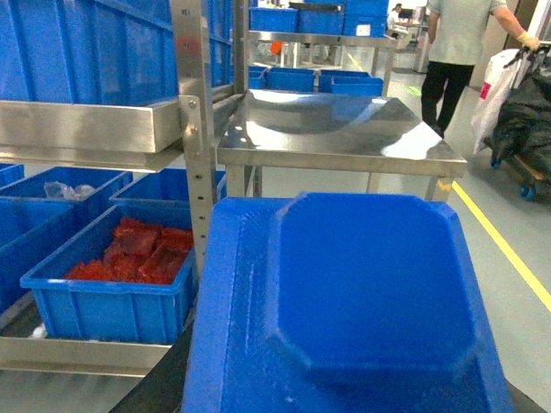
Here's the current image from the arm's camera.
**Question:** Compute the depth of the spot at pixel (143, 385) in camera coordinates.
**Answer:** Roughly 7.1 centimeters from the viewpoint.

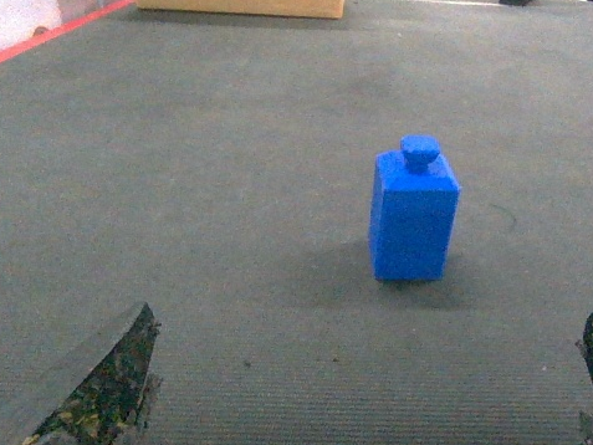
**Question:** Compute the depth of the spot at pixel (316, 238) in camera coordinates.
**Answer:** Roughly 36.7 centimeters from the viewpoint.

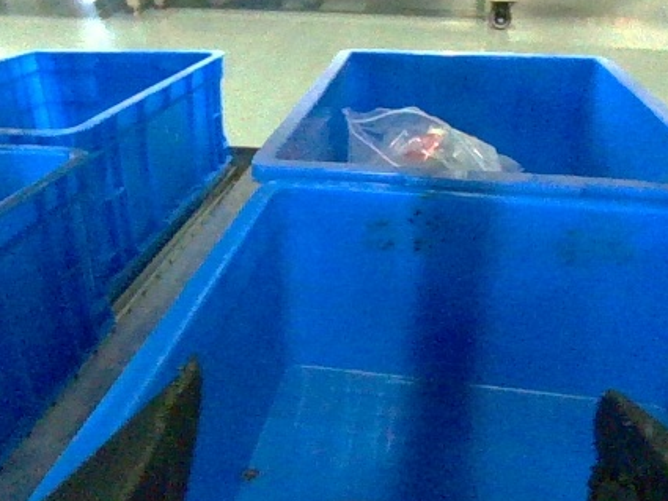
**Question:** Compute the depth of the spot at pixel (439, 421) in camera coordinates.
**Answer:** Roughly 44.8 centimeters from the viewpoint.

